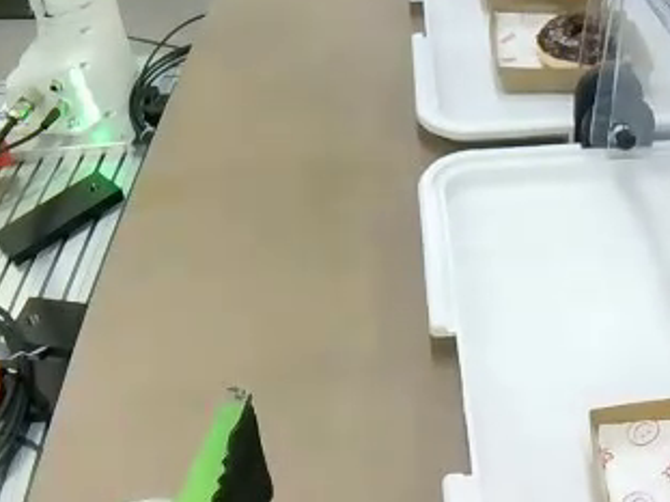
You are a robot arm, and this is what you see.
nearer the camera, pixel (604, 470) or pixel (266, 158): Pixel (604, 470)
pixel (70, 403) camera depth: 47.9 centimetres
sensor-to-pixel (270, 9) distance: 88.7 centimetres
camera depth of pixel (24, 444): 63.7 centimetres
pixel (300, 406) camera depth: 46.1 centimetres
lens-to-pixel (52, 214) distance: 85.3 centimetres
